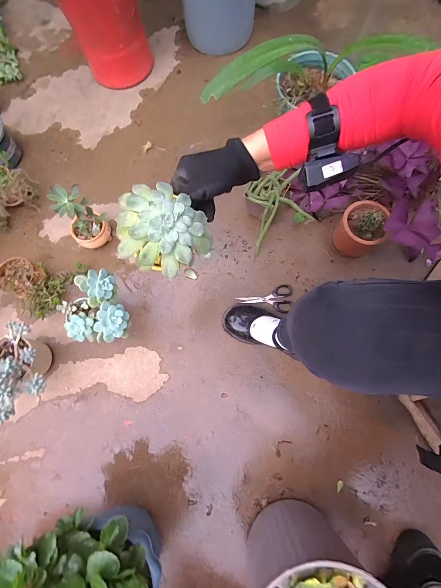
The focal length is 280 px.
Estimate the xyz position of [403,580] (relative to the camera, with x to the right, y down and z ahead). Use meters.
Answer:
(0.366, 0.572, 0.568)

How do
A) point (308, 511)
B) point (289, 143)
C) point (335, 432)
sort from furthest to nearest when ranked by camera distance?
1. point (335, 432)
2. point (308, 511)
3. point (289, 143)

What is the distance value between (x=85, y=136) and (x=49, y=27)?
1.575ft

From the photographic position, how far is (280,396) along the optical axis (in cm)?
73.0

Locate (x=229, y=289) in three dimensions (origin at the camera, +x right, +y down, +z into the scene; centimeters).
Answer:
(2.6, -1.3, 79.5)

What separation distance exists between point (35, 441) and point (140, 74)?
3.702ft

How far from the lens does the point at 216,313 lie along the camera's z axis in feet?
2.559

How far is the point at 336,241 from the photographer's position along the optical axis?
2.642ft

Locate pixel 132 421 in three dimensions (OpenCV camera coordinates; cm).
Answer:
(-22.5, 32.5, 72.7)

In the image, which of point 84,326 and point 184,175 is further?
point 84,326

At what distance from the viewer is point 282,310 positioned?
30.52 inches

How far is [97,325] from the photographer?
63.3 centimetres

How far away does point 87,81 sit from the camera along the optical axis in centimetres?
97.2

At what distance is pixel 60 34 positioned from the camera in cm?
103.0

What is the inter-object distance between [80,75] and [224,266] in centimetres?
85.2

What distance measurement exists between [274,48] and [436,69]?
37.8cm

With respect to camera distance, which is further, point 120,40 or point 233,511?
point 120,40

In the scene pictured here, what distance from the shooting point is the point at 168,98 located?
37.81 inches

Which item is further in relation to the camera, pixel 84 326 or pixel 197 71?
pixel 197 71

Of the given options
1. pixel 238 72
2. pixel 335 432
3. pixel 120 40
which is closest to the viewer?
pixel 238 72

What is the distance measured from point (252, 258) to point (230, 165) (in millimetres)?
464

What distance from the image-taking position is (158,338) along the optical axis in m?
0.771

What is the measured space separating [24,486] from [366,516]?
0.824 m
